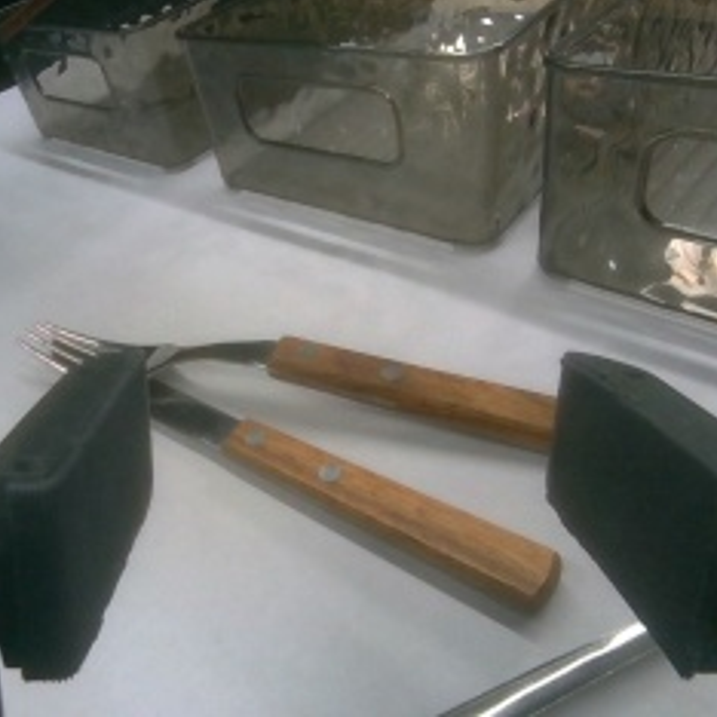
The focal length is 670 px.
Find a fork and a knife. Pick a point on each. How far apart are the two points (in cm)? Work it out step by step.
Fork: pixel (500, 412), depth ~ 18.3 cm
Knife: pixel (488, 556), depth ~ 15.5 cm
Difference across the image ~ 3.3 cm
Depth difference = 18.3 - 15.5 = 2.8 cm
Straight-line distance = sqrt(difference across the image**2 + depth difference**2) = sqrt(3.3**2 + 2.8**2) = 4.3 cm
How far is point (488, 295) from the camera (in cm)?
24.1
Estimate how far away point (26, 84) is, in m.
0.414
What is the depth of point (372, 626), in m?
0.160
